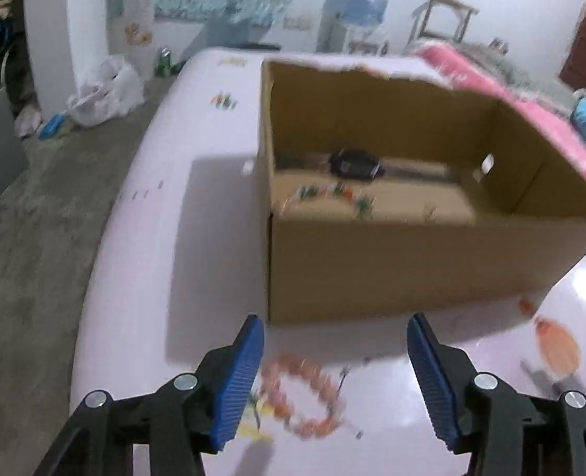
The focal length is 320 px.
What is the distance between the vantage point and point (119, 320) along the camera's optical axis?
0.205m

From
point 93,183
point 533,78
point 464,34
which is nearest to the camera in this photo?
point 533,78

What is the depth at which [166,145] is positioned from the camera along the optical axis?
1.145 feet

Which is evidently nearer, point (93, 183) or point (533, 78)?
point (533, 78)

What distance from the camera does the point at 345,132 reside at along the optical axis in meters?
0.333

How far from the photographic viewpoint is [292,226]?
136mm

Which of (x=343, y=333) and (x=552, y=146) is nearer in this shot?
(x=343, y=333)

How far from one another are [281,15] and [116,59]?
38.83 inches

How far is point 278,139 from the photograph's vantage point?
33.0cm

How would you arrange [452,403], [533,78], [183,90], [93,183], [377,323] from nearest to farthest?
1. [452,403]
2. [377,323]
3. [183,90]
4. [533,78]
5. [93,183]

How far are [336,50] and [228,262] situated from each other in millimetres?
1858

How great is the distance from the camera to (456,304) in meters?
0.229

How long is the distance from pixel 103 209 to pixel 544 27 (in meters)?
3.189

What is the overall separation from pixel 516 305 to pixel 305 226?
231mm

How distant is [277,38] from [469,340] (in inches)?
78.68

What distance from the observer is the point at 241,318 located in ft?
0.714

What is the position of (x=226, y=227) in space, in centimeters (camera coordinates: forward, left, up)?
(27.2, 5.7, 0.9)

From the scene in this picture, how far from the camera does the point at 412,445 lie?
162 millimetres

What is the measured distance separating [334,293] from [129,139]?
1.282 metres

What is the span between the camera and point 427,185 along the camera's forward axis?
33.1 centimetres

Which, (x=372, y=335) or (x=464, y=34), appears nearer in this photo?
(x=372, y=335)

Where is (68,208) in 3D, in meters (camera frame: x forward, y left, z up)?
(0.883, 0.762, 0.101)

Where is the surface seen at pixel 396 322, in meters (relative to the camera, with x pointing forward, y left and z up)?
(0.223, -0.076, -0.063)
